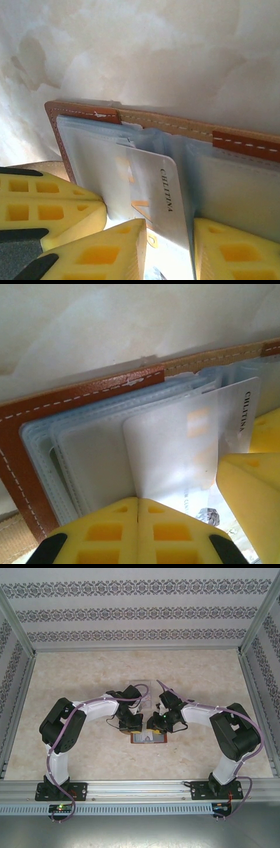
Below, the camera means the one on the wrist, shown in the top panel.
(1) Straight-line distance, gripper fingertips to the whitish credit card located at <160, 186>?
A: 0.043 meters
B: 0.088 meters
C: 0.021 meters
D: 0.010 meters
Solution: C: 0.021 meters
